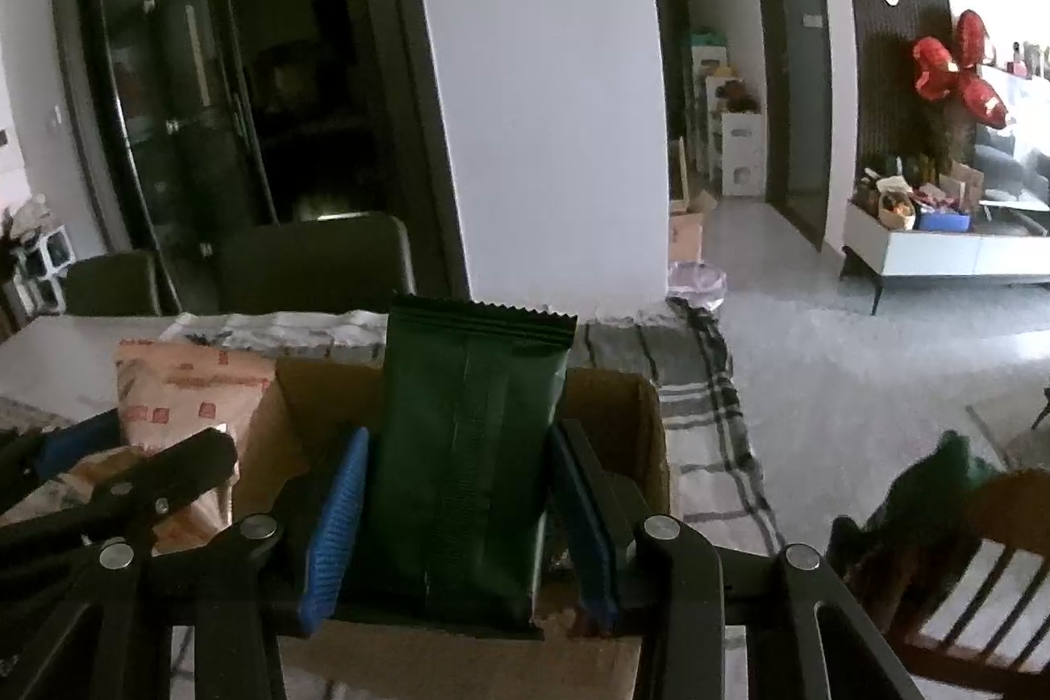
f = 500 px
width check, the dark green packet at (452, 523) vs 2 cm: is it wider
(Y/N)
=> Y.
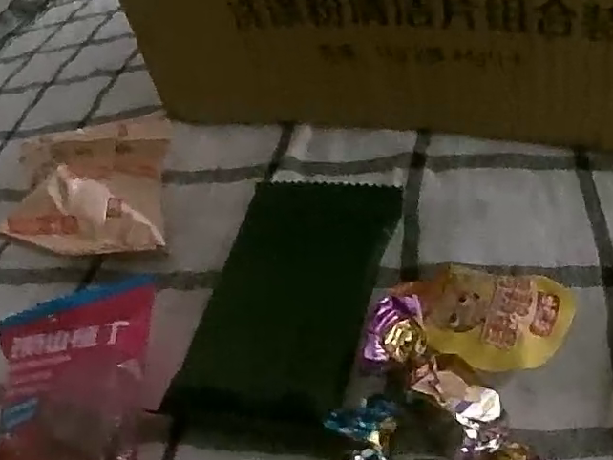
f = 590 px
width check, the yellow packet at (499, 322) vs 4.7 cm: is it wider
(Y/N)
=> N.
